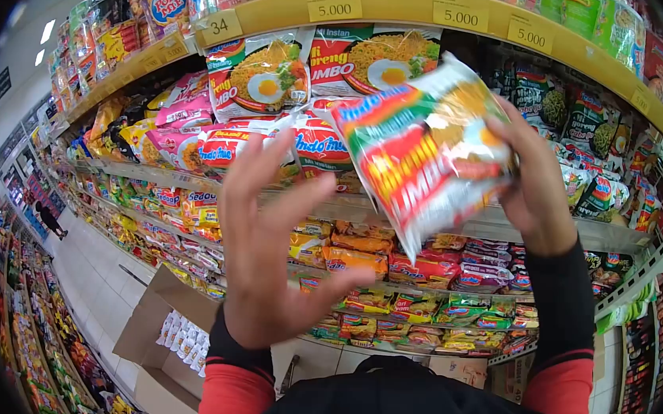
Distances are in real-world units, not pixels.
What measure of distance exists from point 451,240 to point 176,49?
0.548 meters

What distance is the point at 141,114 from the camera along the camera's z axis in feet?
1.353

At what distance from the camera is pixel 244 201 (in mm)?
121

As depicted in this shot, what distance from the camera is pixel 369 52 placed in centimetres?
21.2

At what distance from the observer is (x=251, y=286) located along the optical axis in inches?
4.76

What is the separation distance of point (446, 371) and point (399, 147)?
3.936 feet

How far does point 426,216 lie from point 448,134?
60 millimetres

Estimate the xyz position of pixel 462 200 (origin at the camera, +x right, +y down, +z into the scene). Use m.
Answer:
(0.086, -0.004, 0.144)

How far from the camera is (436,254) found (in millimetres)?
430

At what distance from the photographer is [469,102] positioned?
15.6 cm

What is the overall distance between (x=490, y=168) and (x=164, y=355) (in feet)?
4.114

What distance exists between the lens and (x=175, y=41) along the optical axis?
0.691 ft

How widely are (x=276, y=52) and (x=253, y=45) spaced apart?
0.034 meters

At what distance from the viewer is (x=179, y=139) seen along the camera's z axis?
1.024 feet

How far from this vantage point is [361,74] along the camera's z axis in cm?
23.1

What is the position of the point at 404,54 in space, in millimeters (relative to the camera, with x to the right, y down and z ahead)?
(73, -155, 204)

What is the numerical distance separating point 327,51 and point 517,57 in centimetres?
32.0

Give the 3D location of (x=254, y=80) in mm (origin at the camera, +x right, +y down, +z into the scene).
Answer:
(-90, -144, 242)
